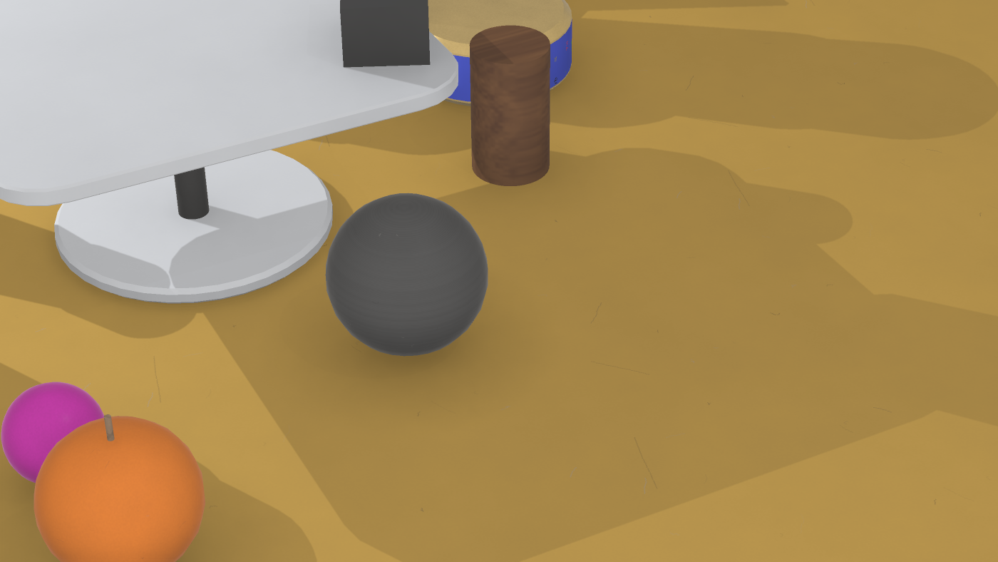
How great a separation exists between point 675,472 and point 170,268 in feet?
0.814

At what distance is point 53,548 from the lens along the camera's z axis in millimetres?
722

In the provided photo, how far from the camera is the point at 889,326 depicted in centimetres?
86.8

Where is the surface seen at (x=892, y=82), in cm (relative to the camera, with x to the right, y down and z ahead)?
(19.9, -10.1, 103.8)

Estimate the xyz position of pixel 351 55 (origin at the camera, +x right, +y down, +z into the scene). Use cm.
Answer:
(-6.2, -9.5, 85.9)

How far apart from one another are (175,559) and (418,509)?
0.316ft

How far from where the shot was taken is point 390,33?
2.802ft

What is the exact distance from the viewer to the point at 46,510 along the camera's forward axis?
71.8cm

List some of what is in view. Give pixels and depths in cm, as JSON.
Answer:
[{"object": "ball", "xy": [406, 274], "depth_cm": 81.0}]

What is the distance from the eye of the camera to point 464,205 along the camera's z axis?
94.8cm

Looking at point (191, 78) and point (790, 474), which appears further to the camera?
point (191, 78)

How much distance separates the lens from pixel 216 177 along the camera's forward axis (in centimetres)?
95.4

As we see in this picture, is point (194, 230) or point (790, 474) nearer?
point (790, 474)

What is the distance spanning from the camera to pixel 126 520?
71.0cm

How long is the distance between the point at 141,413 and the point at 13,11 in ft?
0.671

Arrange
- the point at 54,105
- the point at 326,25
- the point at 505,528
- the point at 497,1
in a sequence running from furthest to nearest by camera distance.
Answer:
the point at 497,1, the point at 326,25, the point at 54,105, the point at 505,528

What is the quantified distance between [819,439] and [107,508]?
0.919 feet

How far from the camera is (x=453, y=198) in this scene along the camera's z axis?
0.952 meters
